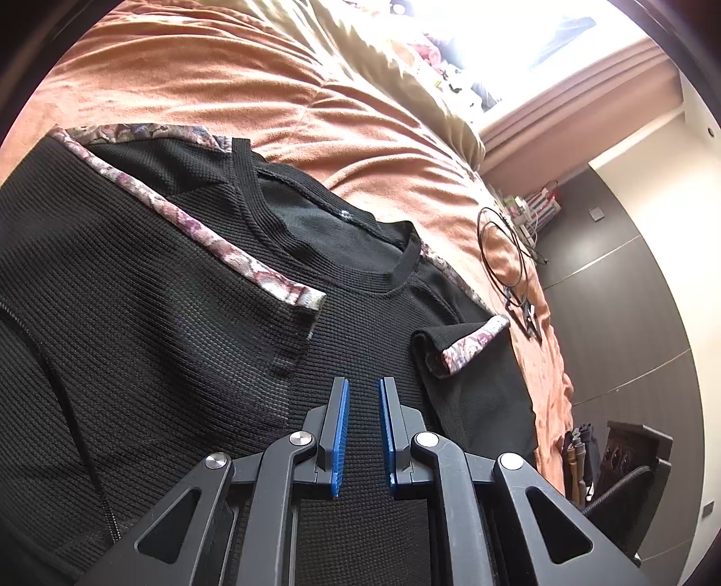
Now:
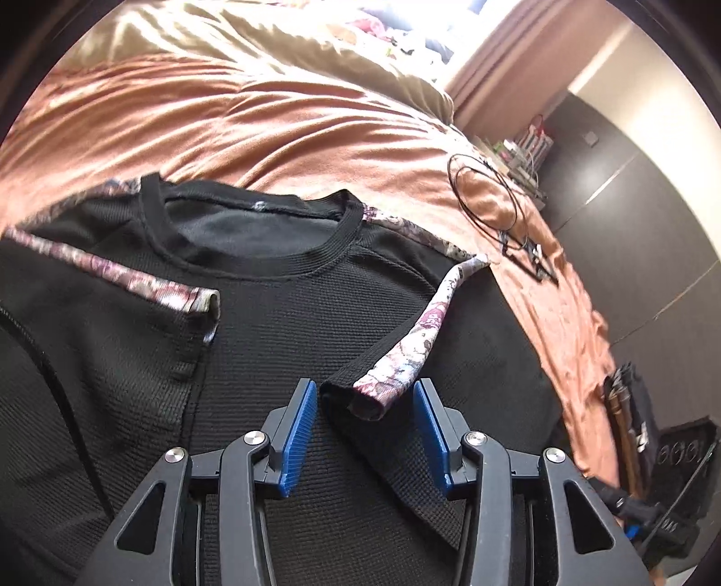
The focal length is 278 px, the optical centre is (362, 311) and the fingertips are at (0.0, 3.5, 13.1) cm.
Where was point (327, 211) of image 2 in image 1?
[394, 238]
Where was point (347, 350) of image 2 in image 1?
[405, 372]
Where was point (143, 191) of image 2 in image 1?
[234, 155]
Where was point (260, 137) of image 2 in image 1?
[344, 144]
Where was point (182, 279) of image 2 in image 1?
[279, 267]
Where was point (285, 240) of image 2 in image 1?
[365, 256]
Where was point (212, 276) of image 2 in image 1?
[308, 274]
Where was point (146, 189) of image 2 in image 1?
[237, 154]
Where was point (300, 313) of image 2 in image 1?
[376, 329]
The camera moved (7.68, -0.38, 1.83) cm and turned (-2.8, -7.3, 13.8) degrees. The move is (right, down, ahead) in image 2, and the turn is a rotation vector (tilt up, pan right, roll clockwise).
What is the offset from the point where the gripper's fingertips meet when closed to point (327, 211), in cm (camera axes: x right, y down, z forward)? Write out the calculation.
Same point in image 1: (394, 238)
Lens distortion: small
Without the rotation = (394, 238) rotated by (2.8, 7.3, -13.8) degrees = (410, 212)
Disparity in x = 410 - 327 = 83 px
Pixels from centre = 410 - 362 = 48 px
Depth = (focal length * move right - pixels from centre * move ahead) / disparity = (278 * 7.68 - 48 * 1.83) / 83 = (2135.04 - 87.84) / 83 = 2047.2 / 83 = 24.7 cm
Right of the camera ~ -3.2 cm
Down from the camera ~ -9.4 cm
Offset = (right, down, depth) - fingertips = (-3.2, -9.4, 24.7) - (0.0, 3.5, 13.1) = (-3.2, -12.9, 11.6) cm
Between the fingers? no
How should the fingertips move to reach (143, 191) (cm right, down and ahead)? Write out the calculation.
Same point in image 1: (234, 155)
Lens distortion: too large to triangulate
Depth by eye ~ 15.5 cm
Right of the camera ~ -17.6 cm
Down from the camera ~ -9.7 cm
Offset = (right, down, depth) - fingertips = (-17.6, -9.7, 15.5) - (0.0, 3.5, 13.1) = (-17.6, -13.2, 2.4) cm
Between the fingers? no
